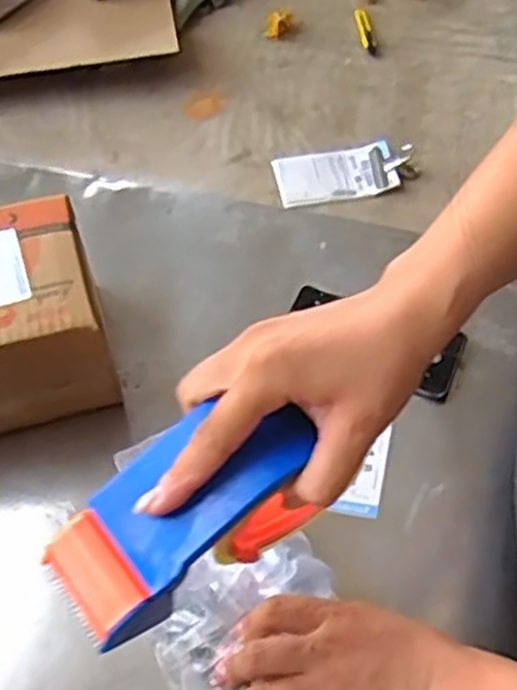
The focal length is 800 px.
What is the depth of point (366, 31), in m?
1.064
